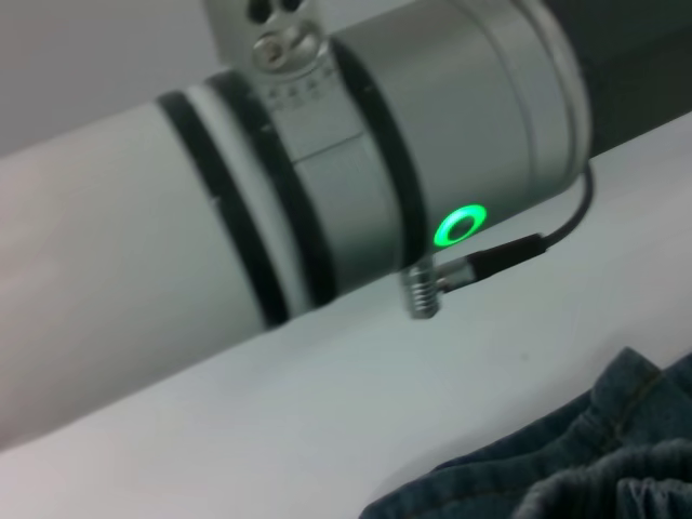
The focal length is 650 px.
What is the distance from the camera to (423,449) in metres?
0.336

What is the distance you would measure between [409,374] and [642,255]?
14.8 centimetres

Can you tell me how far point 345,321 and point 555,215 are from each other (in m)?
0.144

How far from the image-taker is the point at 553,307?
0.368 metres

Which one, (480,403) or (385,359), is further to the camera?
(385,359)

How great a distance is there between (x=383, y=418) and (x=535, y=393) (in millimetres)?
81

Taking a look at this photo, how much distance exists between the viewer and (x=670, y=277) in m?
0.359

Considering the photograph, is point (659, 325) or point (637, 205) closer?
point (659, 325)

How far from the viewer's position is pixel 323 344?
1.326 feet

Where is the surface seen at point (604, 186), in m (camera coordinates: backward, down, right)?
(-0.416, -0.047, 0.159)

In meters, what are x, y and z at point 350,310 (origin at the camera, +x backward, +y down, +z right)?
(-0.415, 0.031, -0.001)

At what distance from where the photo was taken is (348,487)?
33.7 cm

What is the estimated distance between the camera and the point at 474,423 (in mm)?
334

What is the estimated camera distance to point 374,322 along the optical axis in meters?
0.402

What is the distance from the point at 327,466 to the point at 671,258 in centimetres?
22.1

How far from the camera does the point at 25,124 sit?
422 mm

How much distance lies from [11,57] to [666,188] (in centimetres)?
41.4

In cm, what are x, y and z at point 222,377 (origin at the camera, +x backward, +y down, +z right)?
(-40.9, 7.2, -8.1)

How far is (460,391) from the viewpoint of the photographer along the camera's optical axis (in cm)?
35.0

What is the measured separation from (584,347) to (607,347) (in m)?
0.011

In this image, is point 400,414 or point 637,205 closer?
point 400,414
